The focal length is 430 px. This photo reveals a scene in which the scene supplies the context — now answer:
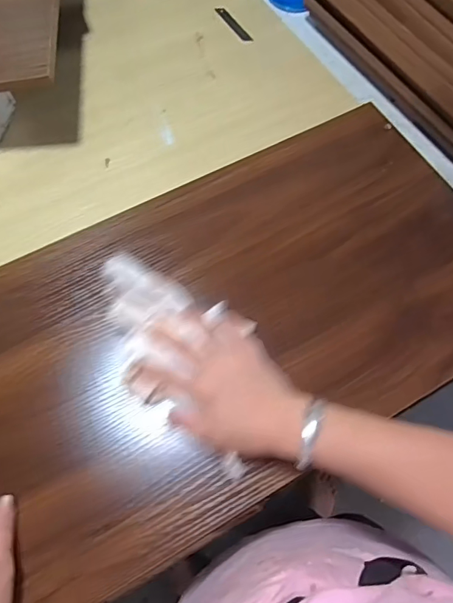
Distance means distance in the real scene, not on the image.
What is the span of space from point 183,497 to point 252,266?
25.7 cm

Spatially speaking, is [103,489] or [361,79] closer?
[103,489]

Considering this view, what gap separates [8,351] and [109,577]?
241 mm

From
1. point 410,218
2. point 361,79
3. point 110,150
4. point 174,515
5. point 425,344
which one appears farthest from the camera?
point 361,79

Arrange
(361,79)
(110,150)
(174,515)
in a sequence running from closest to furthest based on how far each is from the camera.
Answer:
(174,515) → (110,150) → (361,79)

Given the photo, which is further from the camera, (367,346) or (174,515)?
(367,346)

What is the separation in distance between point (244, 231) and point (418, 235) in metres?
0.205

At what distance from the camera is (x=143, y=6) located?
30.66 inches

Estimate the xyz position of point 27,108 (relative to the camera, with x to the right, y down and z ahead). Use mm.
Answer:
(-307, -298, 661)

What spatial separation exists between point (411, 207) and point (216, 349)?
30.1cm

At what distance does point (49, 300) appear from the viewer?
1.550 feet

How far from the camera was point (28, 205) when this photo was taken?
0.605m

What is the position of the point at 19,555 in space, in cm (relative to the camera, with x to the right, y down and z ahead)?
(-18.2, 22.3, 36.8)

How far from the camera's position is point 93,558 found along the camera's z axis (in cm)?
37.5

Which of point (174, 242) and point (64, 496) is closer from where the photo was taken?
point (64, 496)

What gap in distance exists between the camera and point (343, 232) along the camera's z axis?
20.14 inches

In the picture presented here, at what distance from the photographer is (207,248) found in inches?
19.78

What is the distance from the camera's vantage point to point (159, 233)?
506 millimetres

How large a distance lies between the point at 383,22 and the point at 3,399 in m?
0.711

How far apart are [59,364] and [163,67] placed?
0.538 metres

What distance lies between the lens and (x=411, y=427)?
34.3cm

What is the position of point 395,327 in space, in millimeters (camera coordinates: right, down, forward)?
(186, 28, 475)

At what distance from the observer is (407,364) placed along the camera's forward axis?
1.511ft
